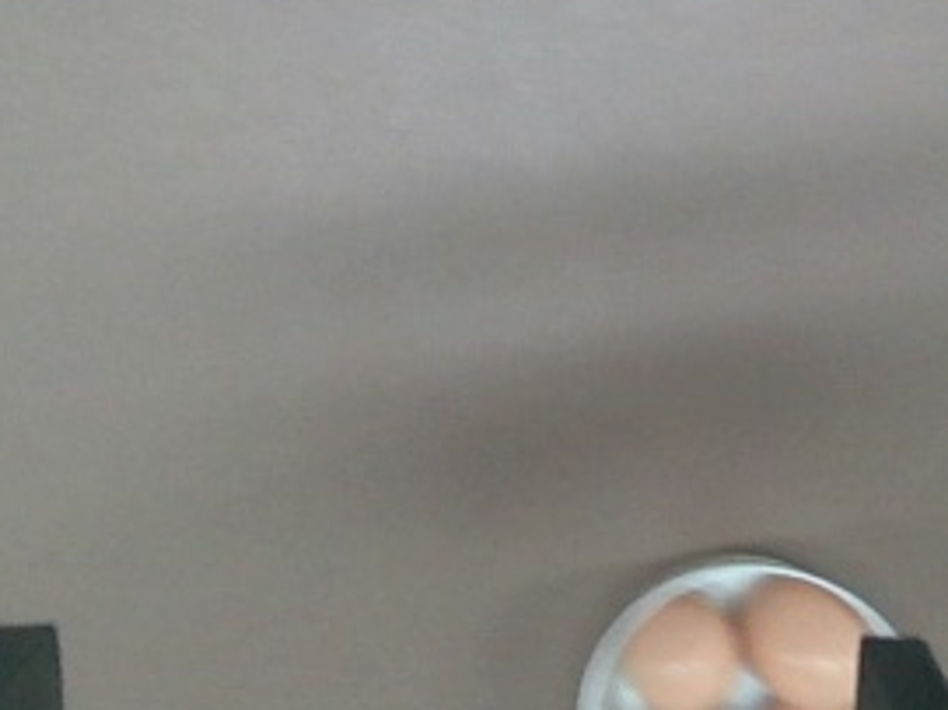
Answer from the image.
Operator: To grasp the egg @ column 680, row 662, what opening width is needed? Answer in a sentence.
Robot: In reality, the egg @ column 680, row 662 is 3.9cm wide.
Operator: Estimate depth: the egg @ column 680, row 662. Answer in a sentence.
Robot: The distance between the camera and the egg @ column 680, row 662 comes out to 47.4cm.
